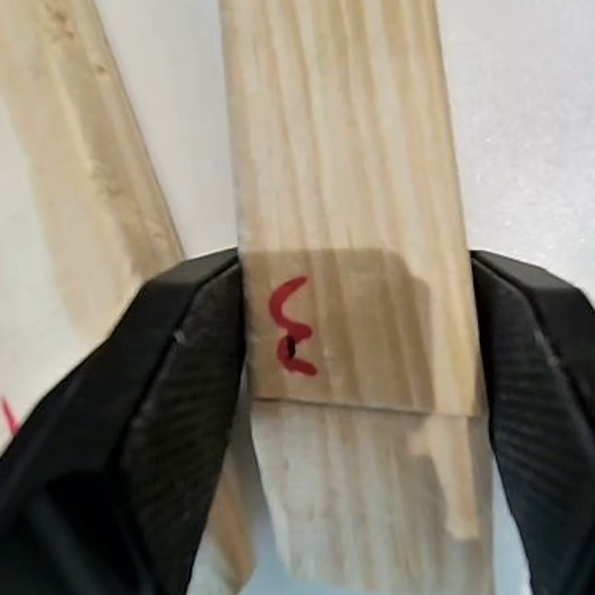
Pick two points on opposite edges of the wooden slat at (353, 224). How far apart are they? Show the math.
Real size ~ 3.9 cm
Opposite edges: (241, 233), (460, 216)
Apparent size = sqrt((460 - 241)**2 + (233 - 216)**2) = 220 px
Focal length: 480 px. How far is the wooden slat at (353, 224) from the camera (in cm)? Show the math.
Depth = focal length * real size / apparent size = 480 * 3.9 / 220 = 8.5 cm
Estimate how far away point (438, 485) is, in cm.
8.3
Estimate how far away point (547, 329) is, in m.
0.065
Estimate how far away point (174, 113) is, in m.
0.108
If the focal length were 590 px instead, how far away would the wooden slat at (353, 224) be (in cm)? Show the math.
Depth = focal length * real size / apparent size = 590 * 3.9 / 220 = 10.5 cm
